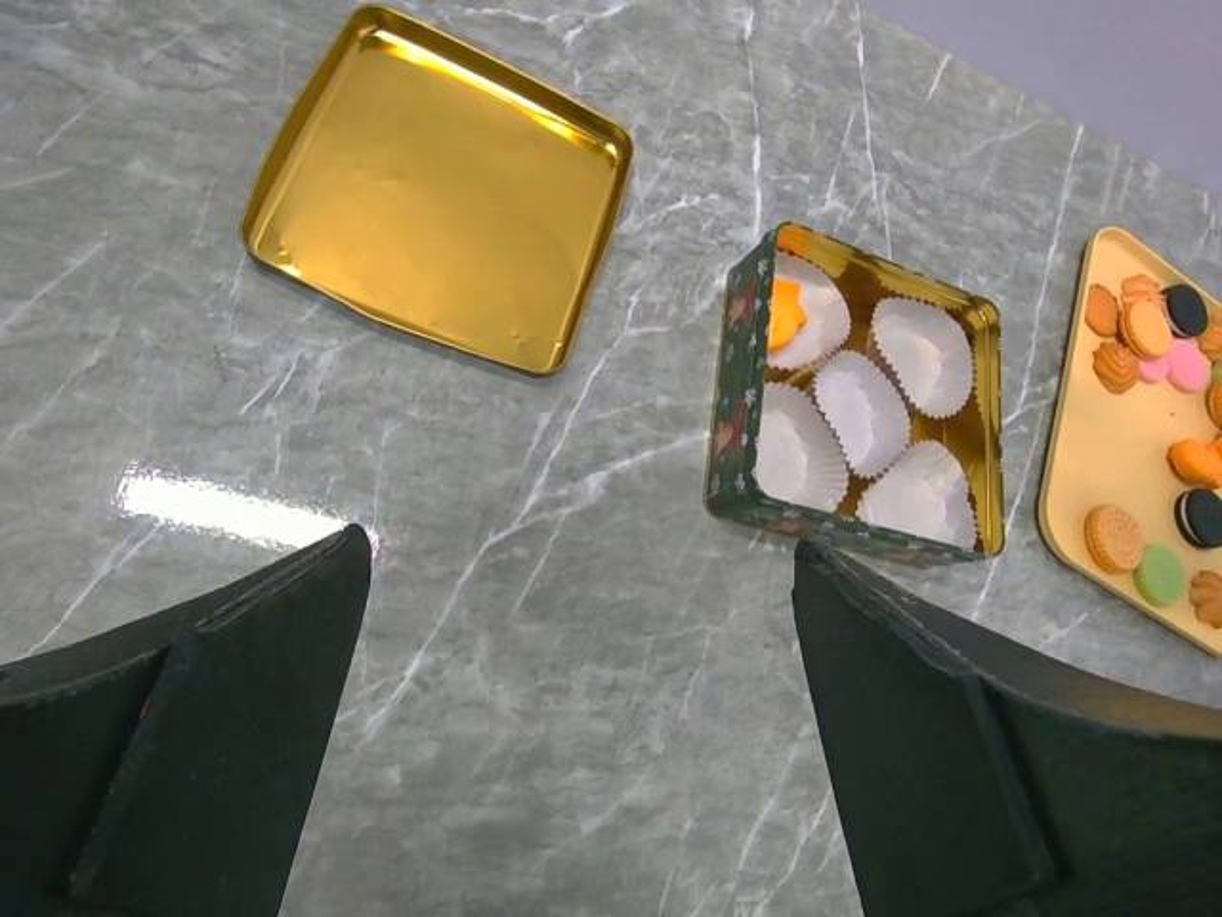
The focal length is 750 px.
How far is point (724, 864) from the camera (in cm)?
38.1
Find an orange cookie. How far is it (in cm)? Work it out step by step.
Location: (1114, 533)
Edges: (1115, 507), (1115, 572)
Size in the image = 572 - 507 = 65 px
True size ≈ 4.7 cm
Distance = focal length · true size / size in the image = 750 · 4.7 / 65 = 54.2 cm
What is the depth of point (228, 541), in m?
0.34
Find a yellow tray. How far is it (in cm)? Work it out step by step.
Location: (440, 191)
Edges: (288, 118), (596, 266)
Size in the image = √((596 - 288)² + (266 - 118)²) = 342 px
True size ≈ 18.2 cm
Distance = focal length · true size / size in the image = 750 · 18.2 / 342 = 39.9 cm
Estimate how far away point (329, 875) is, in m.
0.32
